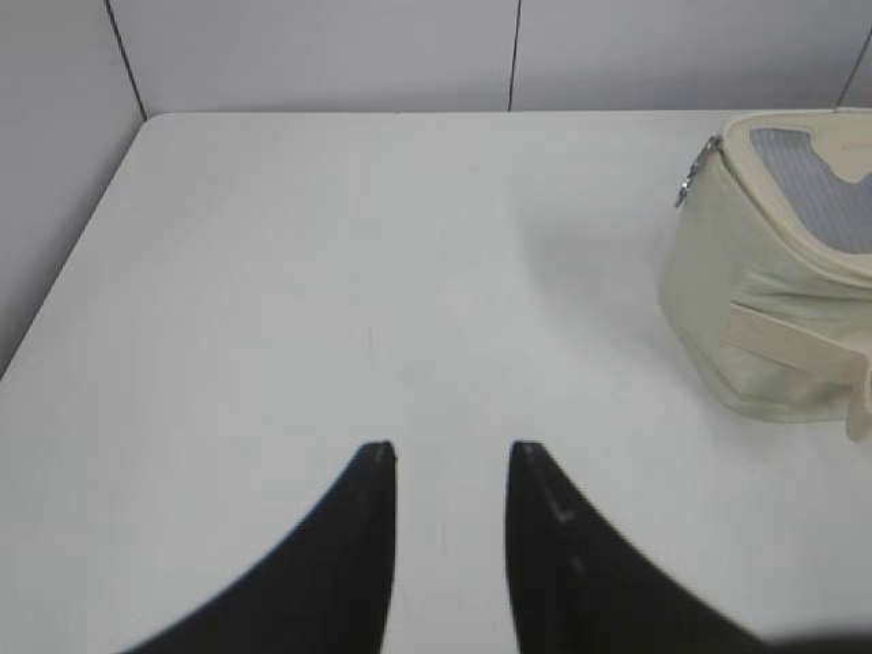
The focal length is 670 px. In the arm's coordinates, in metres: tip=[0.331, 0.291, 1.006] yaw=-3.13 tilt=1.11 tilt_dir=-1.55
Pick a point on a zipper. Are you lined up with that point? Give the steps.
Zipper: at (713, 146)
Going straight down, the gripper lands: below the image
Gap right in the image ≈ 0.160 m
Gap up in the image ≈ 0.288 m
Image right, in the arm's axes = (cos(yaw), sin(yaw)) = (cos(-3.13), sin(-3.13)) = (-1.000, -0.012)
Image up, in the arm's axes = (-sin(yaw), cos(yaw)) = (0.012, -1.000)
Move = gap right * image right + gap up * image up = 0.160 * (-1.000, -0.012) + 0.288 * (0.012, -1.000) = (-0.157, -0.290) m
Goal = tip + move = (0.331, 0.291) + (-0.157, -0.290) = (0.174, 0.001) m
Distance to move = sqrt((-0.157)^2 + (-0.290)^2) = 0.330 m
Lined up (within 0.02 m)? 0.330 >= 0.02, so no
